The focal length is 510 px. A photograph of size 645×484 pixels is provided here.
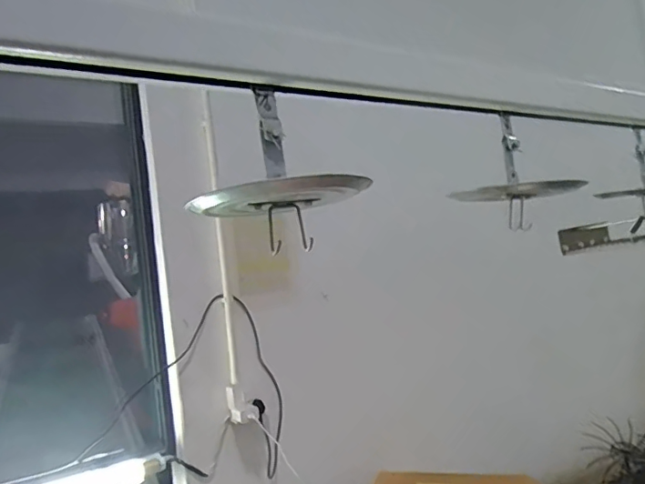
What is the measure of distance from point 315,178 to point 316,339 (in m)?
0.806

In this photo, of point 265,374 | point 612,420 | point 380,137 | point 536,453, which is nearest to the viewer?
point 380,137

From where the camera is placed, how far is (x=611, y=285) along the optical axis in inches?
54.59

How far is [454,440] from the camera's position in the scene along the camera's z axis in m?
1.429

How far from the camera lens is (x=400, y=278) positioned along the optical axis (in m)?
1.322

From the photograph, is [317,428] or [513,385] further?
[513,385]

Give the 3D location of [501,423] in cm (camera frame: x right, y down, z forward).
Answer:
(50.5, 51.2, 144.7)

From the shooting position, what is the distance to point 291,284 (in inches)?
49.56

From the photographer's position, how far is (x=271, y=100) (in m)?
0.615

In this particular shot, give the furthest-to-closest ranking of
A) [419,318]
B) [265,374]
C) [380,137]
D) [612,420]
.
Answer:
1. [612,420]
2. [419,318]
3. [265,374]
4. [380,137]

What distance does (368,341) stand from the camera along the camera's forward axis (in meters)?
1.332

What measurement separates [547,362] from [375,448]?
53.4 cm

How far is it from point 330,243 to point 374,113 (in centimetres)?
32.0

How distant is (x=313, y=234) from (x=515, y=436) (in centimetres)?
85.4

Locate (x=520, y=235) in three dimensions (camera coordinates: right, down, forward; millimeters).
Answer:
(507, -17, 1313)

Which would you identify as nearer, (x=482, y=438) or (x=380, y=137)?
(x=380, y=137)

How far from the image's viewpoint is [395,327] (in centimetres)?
135.4

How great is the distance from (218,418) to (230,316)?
0.236 m

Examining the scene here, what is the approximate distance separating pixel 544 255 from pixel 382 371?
1.717 feet

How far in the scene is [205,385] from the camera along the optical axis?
3.864 ft

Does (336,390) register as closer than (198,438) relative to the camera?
No

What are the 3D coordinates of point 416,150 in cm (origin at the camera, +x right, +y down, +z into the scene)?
(21.8, -21.2, 118.7)

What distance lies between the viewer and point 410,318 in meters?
1.356
